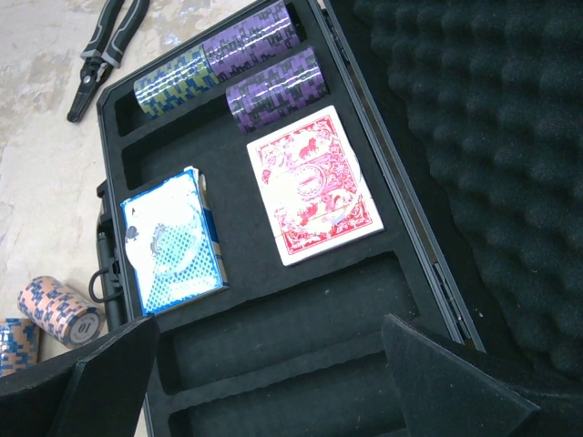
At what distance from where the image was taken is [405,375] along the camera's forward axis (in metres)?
0.120

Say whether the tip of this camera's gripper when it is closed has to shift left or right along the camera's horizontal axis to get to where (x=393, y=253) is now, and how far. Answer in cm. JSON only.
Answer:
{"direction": "right", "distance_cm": 6.9}

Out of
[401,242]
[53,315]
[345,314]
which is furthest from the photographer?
[53,315]

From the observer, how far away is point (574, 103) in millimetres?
170

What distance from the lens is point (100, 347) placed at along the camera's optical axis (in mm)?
99

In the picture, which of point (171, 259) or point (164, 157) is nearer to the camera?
point (171, 259)

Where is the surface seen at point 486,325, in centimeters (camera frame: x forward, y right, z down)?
(20.7, 10.1, 5.6)

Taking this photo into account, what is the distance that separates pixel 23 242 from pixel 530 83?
1.528ft

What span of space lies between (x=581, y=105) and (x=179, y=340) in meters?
0.270

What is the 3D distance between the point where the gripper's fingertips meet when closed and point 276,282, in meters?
0.105

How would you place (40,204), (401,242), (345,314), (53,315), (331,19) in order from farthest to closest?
(40,204) > (53,315) > (331,19) > (345,314) > (401,242)

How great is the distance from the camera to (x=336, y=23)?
0.278 m

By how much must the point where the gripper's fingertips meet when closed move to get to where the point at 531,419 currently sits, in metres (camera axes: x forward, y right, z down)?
(-0.081, 0.047, -0.005)

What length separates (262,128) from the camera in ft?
0.926

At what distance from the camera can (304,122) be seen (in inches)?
10.46

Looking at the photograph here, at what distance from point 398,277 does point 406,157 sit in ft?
0.241

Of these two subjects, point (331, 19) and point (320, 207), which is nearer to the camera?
point (320, 207)

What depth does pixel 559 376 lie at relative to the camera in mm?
189

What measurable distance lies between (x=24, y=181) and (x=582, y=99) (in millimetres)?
498

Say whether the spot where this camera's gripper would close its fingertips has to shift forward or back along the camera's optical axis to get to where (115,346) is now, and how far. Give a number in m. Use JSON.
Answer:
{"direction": "back", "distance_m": 0.043}

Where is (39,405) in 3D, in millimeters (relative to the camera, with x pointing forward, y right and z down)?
(68, -45, 33)

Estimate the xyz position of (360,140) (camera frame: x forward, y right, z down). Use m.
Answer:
(0.257, 0.044, -0.050)

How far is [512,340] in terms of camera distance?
0.206m

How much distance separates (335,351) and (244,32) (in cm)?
23.1

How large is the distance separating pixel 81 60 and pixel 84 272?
0.827 ft

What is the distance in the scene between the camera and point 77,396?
0.267 ft

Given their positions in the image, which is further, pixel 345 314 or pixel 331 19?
pixel 331 19
